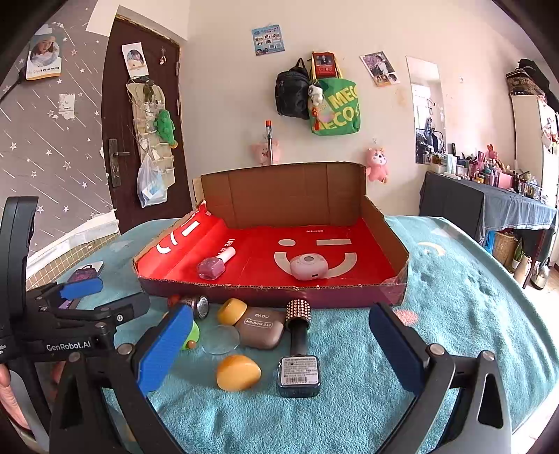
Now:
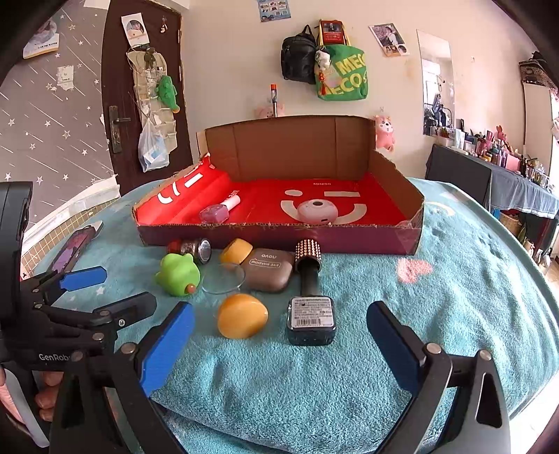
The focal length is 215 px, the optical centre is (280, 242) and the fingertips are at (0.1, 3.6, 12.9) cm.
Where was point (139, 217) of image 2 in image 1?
[139, 269]
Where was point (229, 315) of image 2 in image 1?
[226, 374]
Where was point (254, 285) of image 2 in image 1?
[249, 342]
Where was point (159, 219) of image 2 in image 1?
[158, 270]
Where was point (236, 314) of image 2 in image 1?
[233, 373]
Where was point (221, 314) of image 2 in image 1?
[219, 372]
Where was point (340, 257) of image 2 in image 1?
[329, 313]
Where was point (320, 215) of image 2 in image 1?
[311, 271]
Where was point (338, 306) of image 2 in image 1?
[324, 362]
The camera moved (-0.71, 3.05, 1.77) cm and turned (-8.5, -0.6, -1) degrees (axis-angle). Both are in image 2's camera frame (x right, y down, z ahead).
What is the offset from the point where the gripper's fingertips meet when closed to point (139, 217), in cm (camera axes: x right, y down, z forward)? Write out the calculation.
Match in image 1: (139, 269)
Lens distortion: too large to triangulate
Estimated depth ≈ 25.1 cm
Right of the camera ≈ -19.5 cm
Down from the camera ≈ -3.5 cm
From the fingertips = (right, down, depth) − fingertips = (-19.5, -3.5, 25.1) − (0.1, 3.6, 12.9) = (-19.6, -7.1, 12.2) cm
If I closed now, would that point be between the fingertips? no
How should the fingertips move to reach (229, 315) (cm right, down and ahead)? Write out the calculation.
Match in image 1: (226, 374)
Lens distortion: too large to triangulate
Estimated depth ≈ 13.7 cm
Right of the camera ≈ -3.4 cm
Down from the camera ≈ 4.9 cm
From the fingertips = (right, down, depth) − fingertips = (-3.4, 4.9, 13.7) − (0.1, 3.6, 12.9) = (-3.5, 1.3, 0.8) cm
If I closed now, would that point be between the fingertips? maybe
